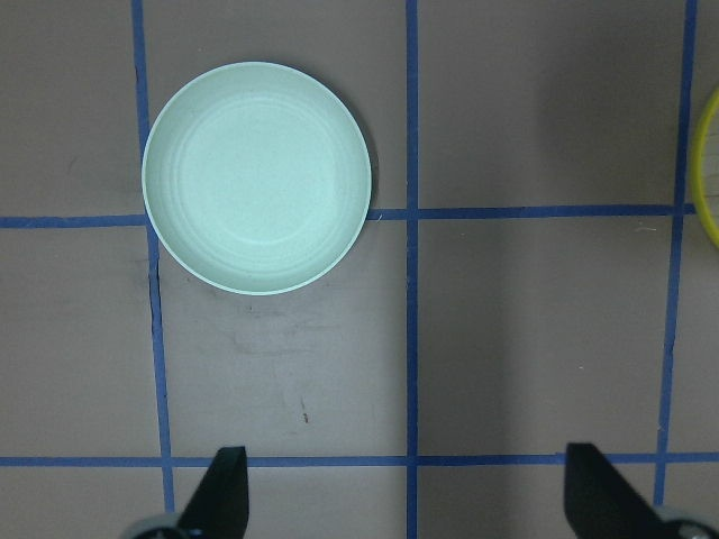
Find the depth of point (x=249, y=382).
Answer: about 19.8 inches
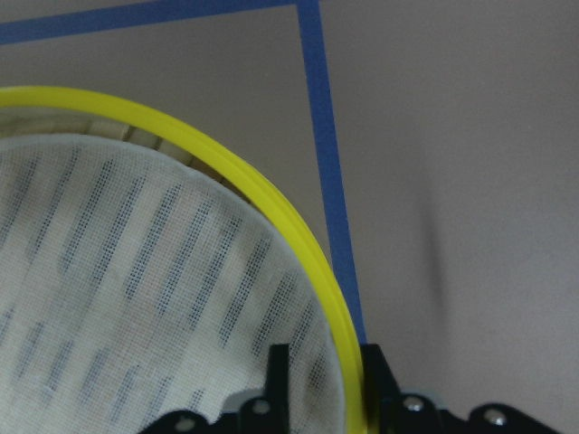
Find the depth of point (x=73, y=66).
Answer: about 7.4 inches
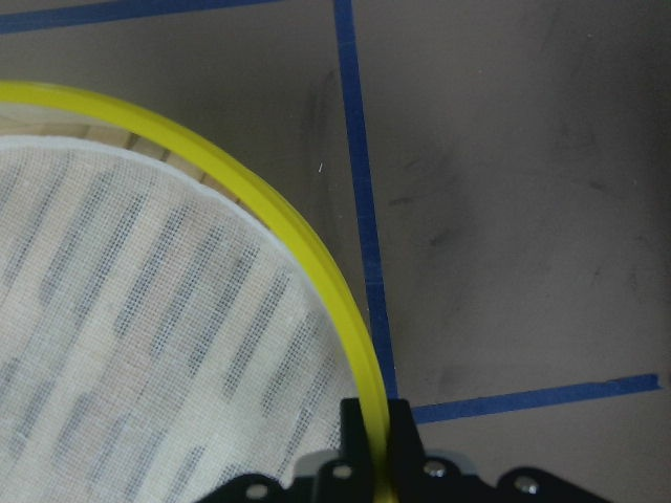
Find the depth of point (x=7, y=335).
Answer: about 6.7 inches
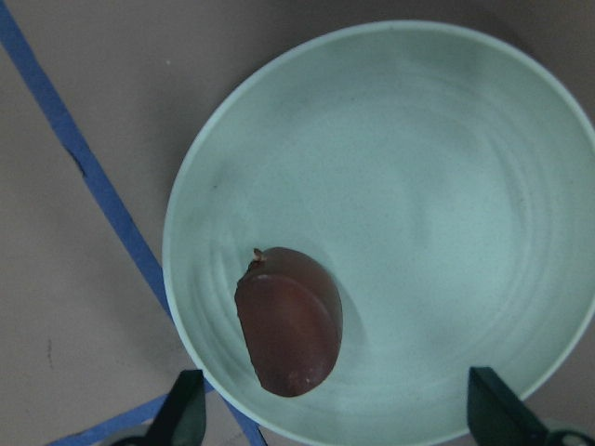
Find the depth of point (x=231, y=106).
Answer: about 6.5 inches
